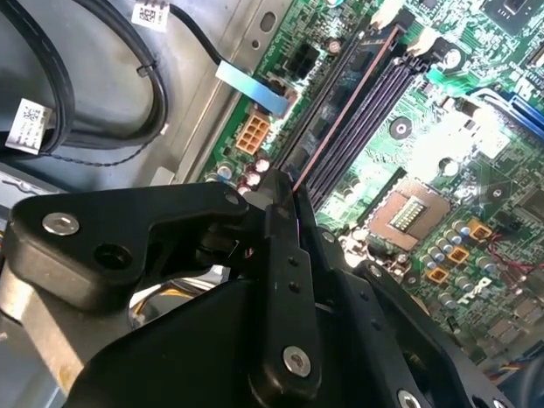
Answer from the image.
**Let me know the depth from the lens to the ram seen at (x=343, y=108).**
17.0cm

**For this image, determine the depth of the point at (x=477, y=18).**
15.8cm

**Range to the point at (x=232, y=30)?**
17.0cm

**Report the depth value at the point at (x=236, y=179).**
18.6cm

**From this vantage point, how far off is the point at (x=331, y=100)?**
16.9cm

